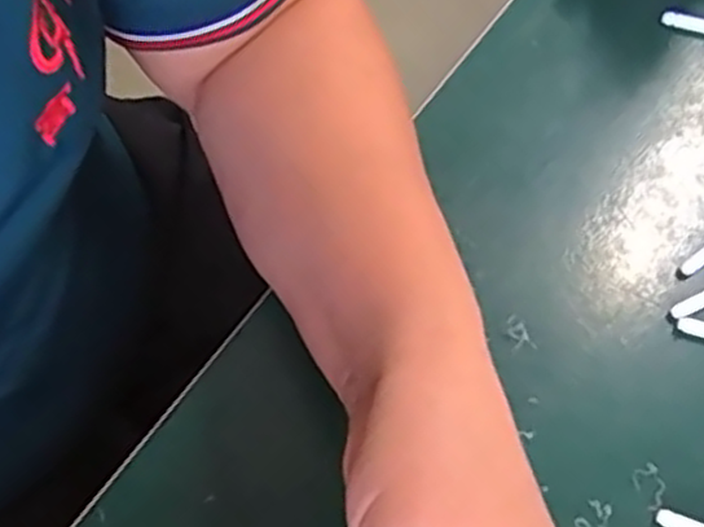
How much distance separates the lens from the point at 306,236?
0.951 ft

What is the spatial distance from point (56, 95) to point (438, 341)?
5.46 inches

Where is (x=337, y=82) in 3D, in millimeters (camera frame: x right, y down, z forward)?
(-6, -71, 322)

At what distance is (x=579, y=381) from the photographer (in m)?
0.34

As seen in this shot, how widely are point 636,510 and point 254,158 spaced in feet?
0.67

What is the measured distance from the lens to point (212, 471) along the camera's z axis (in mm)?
320

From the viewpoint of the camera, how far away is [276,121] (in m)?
0.32

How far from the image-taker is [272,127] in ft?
1.05

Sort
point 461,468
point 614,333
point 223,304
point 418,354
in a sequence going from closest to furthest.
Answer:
1. point 461,468
2. point 418,354
3. point 614,333
4. point 223,304

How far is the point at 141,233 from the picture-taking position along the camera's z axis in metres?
0.46

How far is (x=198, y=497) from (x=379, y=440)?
12.3 centimetres

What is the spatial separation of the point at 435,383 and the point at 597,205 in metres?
0.18

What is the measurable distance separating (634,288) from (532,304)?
4.7cm

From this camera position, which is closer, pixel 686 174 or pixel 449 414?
pixel 449 414

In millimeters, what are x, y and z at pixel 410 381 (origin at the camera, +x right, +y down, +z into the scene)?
(17, 34, 236)

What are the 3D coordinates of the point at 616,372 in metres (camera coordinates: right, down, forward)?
(0.112, 0.046, 0.347)

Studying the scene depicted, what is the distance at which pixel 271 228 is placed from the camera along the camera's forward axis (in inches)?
12.34

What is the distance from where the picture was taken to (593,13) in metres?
0.43

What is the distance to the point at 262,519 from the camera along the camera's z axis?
0.32m

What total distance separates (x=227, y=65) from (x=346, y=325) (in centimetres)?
13.8

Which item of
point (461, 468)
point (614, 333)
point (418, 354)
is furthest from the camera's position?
point (614, 333)

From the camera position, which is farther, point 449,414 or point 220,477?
point 220,477

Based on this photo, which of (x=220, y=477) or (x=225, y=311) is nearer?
(x=220, y=477)
